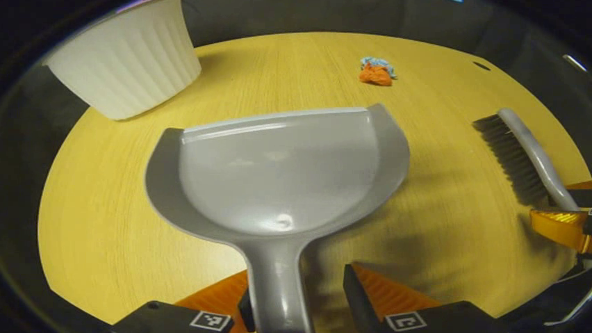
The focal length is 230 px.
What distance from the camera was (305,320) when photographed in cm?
8.6

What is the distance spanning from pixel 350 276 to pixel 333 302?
51 mm

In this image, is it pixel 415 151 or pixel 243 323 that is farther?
pixel 415 151

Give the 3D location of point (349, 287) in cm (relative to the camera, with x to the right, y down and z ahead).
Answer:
(3.1, 8.0, 10.8)

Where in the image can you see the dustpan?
(281,176)

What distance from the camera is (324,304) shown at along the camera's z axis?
139mm

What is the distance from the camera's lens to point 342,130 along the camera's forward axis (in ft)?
0.709

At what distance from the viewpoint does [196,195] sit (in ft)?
0.619

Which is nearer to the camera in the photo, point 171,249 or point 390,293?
point 390,293

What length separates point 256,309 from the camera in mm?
89

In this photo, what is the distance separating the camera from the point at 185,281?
155 mm

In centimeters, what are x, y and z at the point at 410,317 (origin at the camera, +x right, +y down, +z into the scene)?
(4.6, 6.8, 6.0)

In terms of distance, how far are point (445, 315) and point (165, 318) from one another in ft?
0.392

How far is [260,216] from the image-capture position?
0.578ft

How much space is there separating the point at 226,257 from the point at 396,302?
0.469 feet

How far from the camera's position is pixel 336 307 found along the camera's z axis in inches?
5.35

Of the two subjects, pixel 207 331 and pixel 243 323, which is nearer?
pixel 207 331

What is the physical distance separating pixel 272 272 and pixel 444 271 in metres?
0.157
